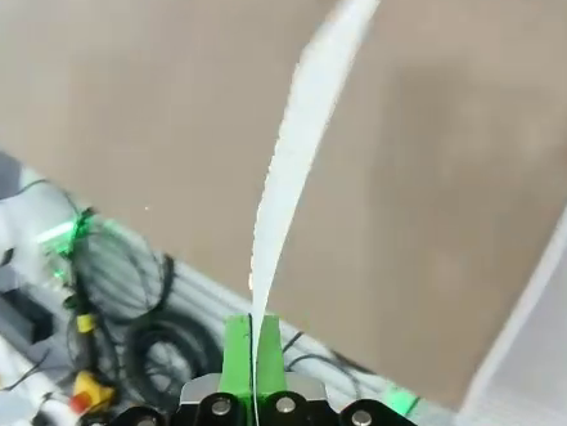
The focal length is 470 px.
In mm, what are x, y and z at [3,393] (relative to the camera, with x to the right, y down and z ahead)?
(-591, 367, 803)

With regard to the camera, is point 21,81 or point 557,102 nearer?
point 557,102

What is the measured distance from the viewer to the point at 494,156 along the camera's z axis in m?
0.402

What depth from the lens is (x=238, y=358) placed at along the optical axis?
0.411 feet

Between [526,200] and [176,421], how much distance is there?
1.289 ft

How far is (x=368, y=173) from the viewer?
456 mm

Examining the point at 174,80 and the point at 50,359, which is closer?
the point at 174,80

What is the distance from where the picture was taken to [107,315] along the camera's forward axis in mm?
845

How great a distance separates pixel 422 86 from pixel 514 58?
3.66 inches

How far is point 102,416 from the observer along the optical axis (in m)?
0.857

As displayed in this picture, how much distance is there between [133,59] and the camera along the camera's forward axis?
54.8 centimetres

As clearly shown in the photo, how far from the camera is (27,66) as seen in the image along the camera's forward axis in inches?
25.03

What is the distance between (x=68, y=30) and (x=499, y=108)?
565mm

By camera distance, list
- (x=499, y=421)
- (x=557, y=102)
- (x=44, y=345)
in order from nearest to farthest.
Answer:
(x=557, y=102)
(x=499, y=421)
(x=44, y=345)

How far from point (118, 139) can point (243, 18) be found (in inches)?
9.05

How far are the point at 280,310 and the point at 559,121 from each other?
1.180ft

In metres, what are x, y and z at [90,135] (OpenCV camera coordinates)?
(-0.265, -0.108, 0.600)

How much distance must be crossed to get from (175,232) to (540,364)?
44.8cm

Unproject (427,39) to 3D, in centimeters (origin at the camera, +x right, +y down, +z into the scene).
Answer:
(13.4, -16.4, 40.4)

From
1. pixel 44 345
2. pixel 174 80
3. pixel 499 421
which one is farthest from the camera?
pixel 44 345

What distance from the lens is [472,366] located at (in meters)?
0.446

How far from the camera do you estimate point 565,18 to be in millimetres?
345
